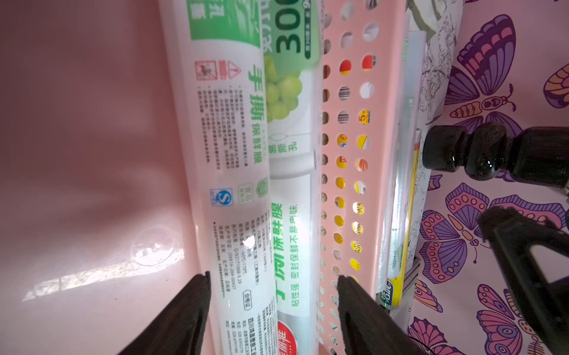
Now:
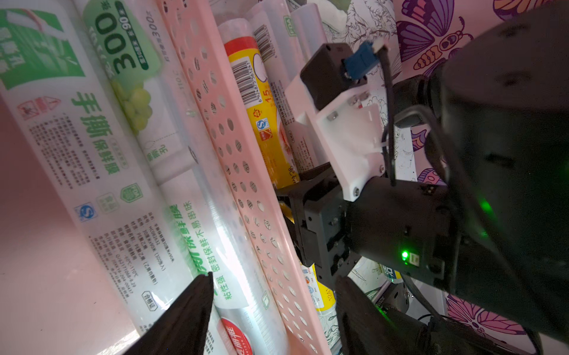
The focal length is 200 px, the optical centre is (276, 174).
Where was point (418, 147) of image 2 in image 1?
[429, 189]
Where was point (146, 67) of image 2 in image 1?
[308, 56]
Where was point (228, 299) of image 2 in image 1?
[294, 306]
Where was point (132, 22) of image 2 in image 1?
[312, 2]
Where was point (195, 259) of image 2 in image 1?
[277, 261]
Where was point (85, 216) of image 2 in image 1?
[221, 201]
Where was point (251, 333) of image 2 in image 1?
[301, 341]
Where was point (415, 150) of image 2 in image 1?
[428, 191]
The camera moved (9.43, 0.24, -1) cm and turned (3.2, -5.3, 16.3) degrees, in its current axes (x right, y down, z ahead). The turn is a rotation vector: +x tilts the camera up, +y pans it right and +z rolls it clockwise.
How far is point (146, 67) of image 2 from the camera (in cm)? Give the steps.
Match in image 1: (308, 56)
Lens distortion: small, but non-square pixels can throw off triangulation
Depth by eye ≈ 12.4 cm
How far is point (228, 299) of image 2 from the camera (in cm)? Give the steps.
Match in image 1: (294, 306)
Lens distortion: small, but non-square pixels can throw off triangulation
Depth by eye ≈ 15.8 cm
